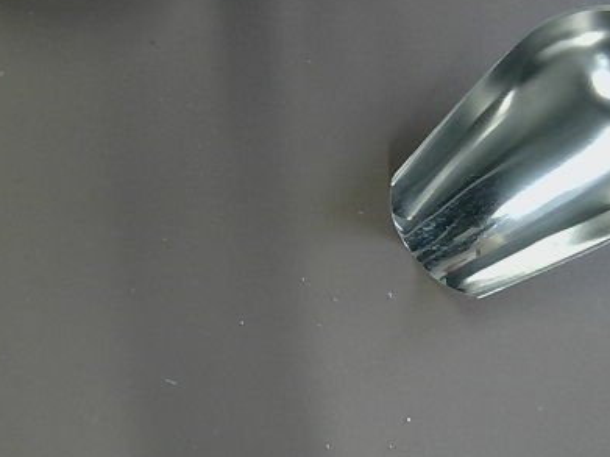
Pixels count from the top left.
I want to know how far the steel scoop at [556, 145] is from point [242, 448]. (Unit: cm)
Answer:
21.1 cm.
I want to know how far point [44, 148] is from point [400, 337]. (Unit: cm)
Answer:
20.0 cm.
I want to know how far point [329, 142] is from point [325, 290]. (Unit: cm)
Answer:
7.3 cm.
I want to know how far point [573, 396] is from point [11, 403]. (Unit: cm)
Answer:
28.2 cm.
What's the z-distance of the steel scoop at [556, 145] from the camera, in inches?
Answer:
12.5 in.
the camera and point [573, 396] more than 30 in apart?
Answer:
Nope.
